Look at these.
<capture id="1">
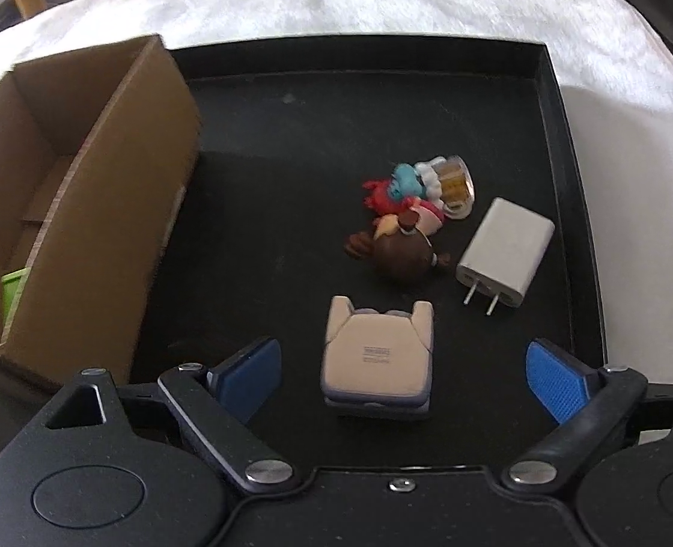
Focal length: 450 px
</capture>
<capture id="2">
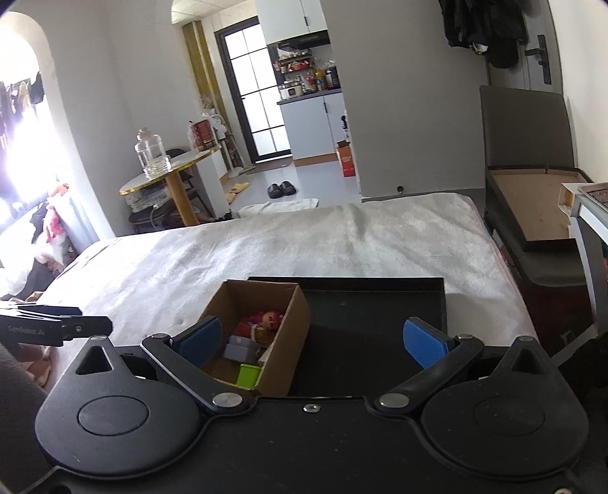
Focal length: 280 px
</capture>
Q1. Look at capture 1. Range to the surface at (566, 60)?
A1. Around 286 mm.

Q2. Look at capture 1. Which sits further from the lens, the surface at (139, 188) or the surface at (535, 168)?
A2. The surface at (535, 168).

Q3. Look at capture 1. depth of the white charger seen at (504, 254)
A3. Around 193 mm.

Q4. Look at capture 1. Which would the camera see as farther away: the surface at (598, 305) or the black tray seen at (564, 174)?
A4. The black tray seen at (564, 174).

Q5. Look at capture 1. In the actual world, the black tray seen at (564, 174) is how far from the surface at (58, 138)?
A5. Around 341 mm.

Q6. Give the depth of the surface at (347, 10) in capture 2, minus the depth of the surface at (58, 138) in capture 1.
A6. 814 mm.

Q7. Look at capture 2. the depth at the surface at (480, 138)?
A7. Around 1340 mm.

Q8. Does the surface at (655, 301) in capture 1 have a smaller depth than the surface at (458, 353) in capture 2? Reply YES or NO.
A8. NO.

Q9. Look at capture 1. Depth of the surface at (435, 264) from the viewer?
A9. Around 210 mm.

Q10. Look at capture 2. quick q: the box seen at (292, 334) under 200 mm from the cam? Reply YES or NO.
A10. NO.

